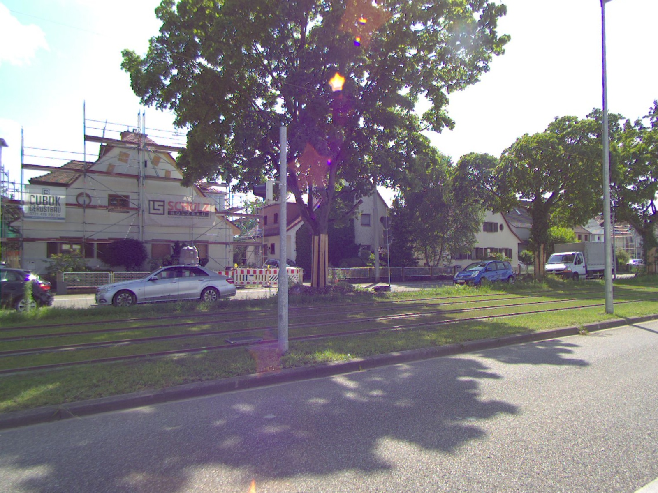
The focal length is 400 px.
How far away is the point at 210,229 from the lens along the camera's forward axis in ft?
93.5

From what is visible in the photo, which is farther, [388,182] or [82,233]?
[82,233]

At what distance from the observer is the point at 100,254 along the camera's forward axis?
23.1 metres

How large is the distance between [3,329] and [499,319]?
11170 mm

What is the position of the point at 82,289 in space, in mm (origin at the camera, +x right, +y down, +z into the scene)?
(-11893, 2013, 18856)

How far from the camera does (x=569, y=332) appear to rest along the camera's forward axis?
28.8 feet

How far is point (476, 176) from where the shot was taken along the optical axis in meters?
26.7

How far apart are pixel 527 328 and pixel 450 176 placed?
21068 millimetres

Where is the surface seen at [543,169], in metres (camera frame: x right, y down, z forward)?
(11.99, -4.17, 23.51)

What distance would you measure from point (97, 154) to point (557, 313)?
25.6 m

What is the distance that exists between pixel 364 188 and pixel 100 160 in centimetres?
1849

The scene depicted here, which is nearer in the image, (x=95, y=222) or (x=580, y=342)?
(x=580, y=342)

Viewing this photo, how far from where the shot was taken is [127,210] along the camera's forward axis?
2547 centimetres

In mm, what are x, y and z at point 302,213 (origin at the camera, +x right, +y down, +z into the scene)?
(-1173, -1416, 17670)

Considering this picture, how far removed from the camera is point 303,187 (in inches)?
818

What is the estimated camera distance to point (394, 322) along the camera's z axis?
947cm

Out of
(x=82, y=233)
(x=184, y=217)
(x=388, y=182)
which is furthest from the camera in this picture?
(x=184, y=217)

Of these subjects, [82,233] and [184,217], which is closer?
[82,233]

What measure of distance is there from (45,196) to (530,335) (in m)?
24.9

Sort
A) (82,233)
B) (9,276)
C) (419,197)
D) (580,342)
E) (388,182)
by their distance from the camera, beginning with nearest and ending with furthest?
(580,342) < (9,276) < (388,182) < (82,233) < (419,197)

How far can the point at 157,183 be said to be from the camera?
87.1 ft

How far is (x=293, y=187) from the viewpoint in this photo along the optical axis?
1782 centimetres

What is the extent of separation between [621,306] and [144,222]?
983 inches
